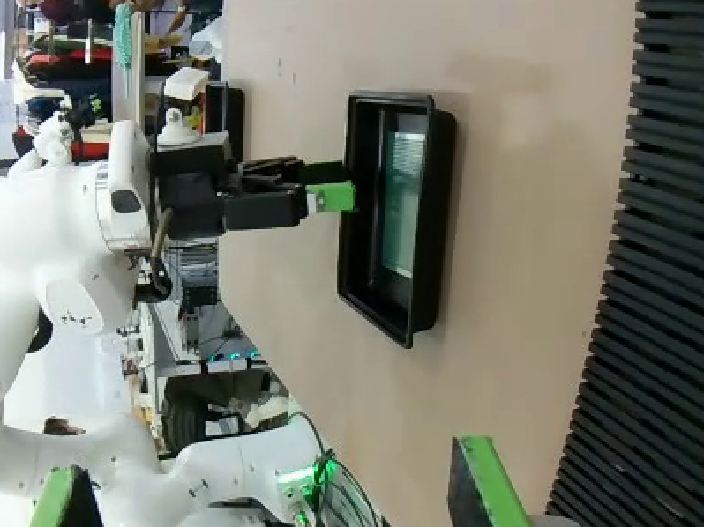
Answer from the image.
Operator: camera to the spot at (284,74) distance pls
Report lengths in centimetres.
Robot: 77.4 cm
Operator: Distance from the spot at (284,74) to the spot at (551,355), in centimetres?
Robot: 53.2 cm
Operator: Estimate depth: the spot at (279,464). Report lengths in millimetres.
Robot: 1079 mm
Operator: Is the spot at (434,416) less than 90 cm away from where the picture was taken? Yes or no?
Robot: Yes
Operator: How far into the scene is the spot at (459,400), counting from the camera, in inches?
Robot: 18.6 in
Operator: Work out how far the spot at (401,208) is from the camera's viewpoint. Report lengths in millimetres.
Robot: 537 mm
